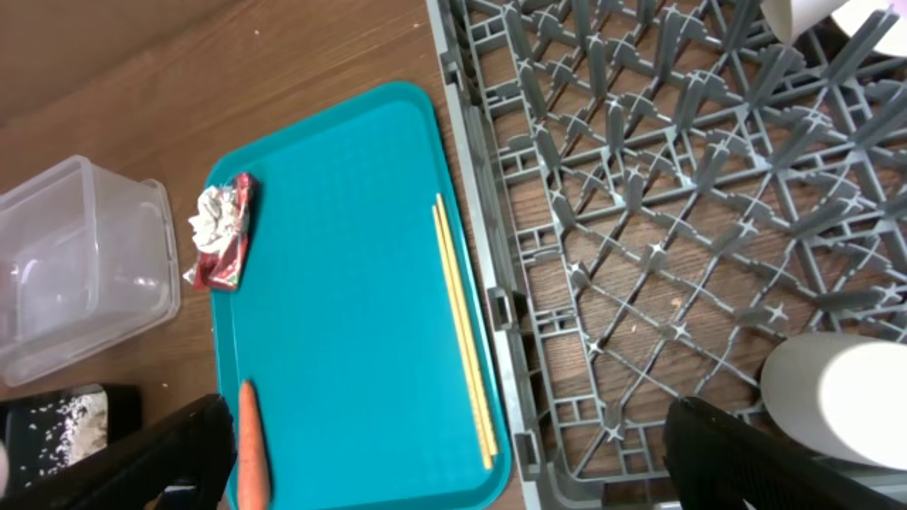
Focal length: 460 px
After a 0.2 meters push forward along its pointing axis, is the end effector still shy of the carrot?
Yes.
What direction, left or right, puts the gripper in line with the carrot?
Left.
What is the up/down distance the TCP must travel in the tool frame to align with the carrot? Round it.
Down 0.30 meters.
